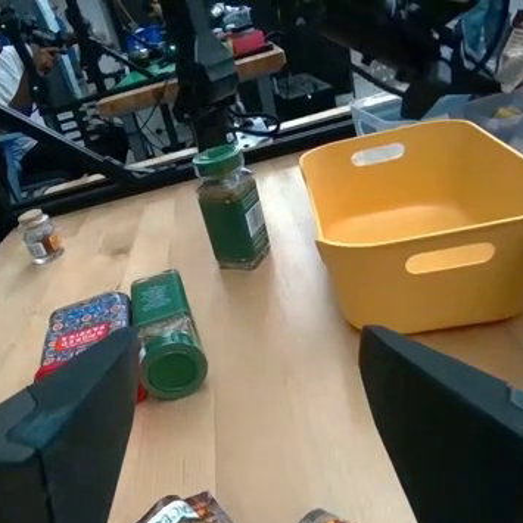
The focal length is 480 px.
Is the green-capped jar at x=174, y=367 less than 90 mm from where the fingers end? Return a boolean.
false
